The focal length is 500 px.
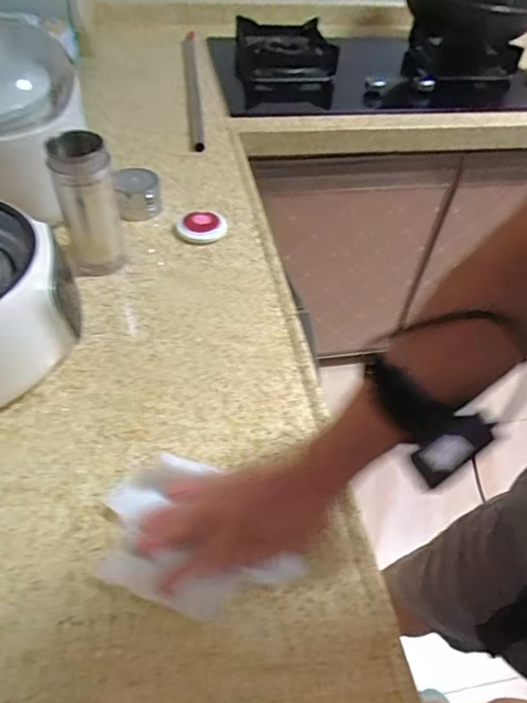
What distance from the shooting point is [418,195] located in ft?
3.622

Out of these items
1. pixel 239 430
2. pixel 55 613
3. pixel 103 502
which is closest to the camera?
pixel 55 613

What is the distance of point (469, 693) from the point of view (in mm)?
1007

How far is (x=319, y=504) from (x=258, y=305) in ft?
0.947

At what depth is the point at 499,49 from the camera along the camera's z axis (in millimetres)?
1064

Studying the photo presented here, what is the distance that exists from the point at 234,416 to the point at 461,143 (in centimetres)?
81.8

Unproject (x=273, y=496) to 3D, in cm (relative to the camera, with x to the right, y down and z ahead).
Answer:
(0.8, 11.8, 40.7)

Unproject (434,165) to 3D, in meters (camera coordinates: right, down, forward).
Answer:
(0.358, -0.389, 1.047)

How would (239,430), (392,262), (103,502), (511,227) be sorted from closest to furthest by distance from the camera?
(511,227), (103,502), (239,430), (392,262)

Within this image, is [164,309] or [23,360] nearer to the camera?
[23,360]

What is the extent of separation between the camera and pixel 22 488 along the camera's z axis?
1.503 feet

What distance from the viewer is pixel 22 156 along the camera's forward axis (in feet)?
1.958

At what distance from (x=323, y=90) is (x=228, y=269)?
66.9 centimetres

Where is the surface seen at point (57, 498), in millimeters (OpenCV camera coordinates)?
(-186, 133, 453)

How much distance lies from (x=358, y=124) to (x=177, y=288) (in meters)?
0.559

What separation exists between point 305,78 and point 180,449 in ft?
3.018

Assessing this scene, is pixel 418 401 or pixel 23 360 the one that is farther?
pixel 23 360

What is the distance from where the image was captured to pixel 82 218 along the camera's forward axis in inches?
23.63

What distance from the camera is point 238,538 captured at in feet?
1.330

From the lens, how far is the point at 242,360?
571 millimetres

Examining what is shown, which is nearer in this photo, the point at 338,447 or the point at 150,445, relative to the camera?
the point at 338,447

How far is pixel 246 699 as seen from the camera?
1.199ft

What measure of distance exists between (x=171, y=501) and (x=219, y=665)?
13.6 centimetres
